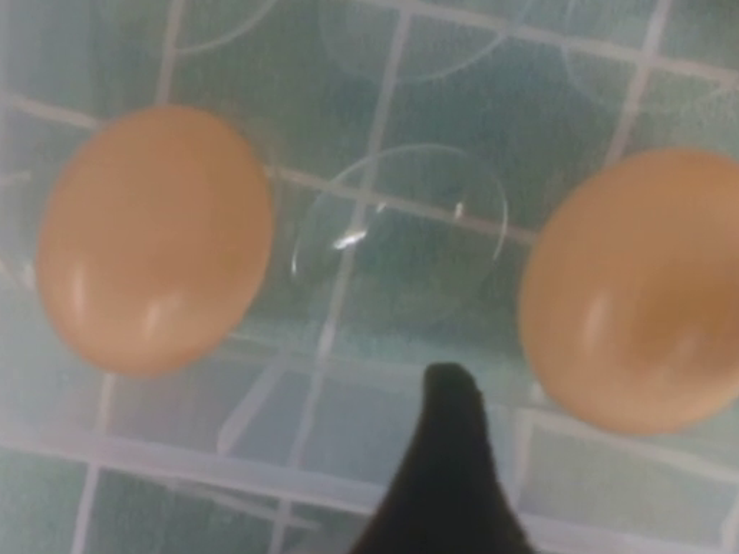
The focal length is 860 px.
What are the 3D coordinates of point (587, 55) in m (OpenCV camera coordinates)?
(0.044, -0.045, 0.177)

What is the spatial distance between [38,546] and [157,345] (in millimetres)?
100

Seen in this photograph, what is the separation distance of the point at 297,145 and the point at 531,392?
7.5cm

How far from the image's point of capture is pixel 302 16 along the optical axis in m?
0.183

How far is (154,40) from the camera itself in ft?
0.622

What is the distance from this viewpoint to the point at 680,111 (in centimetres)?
17.7

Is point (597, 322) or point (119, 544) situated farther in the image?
point (119, 544)

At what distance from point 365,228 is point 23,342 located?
9.1 cm

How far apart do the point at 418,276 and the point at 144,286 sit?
2.47 inches

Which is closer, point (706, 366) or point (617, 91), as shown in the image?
point (706, 366)

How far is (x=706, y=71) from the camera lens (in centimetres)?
17.4

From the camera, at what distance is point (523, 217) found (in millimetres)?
186

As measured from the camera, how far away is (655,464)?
0.193 m

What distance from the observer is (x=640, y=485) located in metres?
0.194

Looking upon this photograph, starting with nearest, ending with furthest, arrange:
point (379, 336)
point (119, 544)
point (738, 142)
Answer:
point (738, 142)
point (379, 336)
point (119, 544)

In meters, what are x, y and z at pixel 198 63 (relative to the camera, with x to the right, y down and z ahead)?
(-0.038, -0.047, 0.189)

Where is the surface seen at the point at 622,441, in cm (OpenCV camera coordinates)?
(5.5, 3.6, 19.3)

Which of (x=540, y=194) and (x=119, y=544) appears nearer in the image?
(x=540, y=194)

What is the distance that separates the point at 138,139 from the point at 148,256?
22mm

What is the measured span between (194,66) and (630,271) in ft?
0.338

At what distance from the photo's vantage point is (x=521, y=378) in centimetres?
19.4

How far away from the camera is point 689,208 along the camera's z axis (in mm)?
147

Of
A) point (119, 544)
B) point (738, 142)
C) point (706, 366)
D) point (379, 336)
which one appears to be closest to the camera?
point (706, 366)
